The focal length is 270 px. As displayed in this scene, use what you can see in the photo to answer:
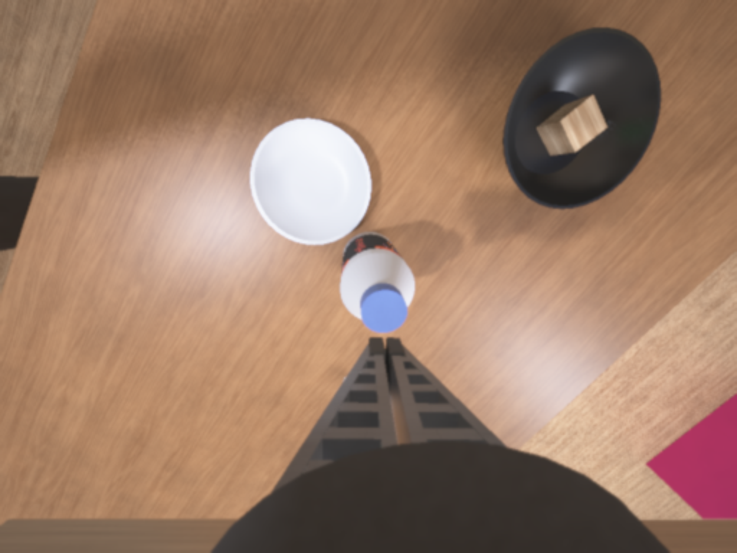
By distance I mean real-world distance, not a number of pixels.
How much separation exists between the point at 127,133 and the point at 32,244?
152 millimetres

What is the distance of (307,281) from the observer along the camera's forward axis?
11.66 inches

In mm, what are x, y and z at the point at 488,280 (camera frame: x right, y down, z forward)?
(139, 4, 311)

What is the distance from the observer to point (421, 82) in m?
0.242

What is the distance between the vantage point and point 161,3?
0.212m

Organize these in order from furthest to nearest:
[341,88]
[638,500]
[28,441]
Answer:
[638,500]
[28,441]
[341,88]

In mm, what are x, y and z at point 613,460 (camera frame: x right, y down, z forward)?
(1261, 943, 1380)

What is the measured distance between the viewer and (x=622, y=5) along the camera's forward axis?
233mm

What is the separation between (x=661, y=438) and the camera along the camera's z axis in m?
1.352

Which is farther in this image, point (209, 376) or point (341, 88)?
point (209, 376)

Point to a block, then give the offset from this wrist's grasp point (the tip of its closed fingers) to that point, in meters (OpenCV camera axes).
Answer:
[572, 126], offset (0.168, -0.165, 0.112)

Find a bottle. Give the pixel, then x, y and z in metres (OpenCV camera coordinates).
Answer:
(376,275), at (0.005, 0.000, 0.184)

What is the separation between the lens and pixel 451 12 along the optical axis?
0.744ft

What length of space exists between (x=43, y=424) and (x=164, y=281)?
0.262 metres

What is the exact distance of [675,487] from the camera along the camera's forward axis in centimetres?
128.1

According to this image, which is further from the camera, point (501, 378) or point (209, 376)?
point (501, 378)

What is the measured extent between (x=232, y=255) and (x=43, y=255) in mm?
182

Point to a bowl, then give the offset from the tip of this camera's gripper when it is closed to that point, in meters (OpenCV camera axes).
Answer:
(310,182), offset (-0.063, -0.127, 0.141)

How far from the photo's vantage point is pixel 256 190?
24.3cm

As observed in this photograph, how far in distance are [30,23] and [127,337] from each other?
0.980m
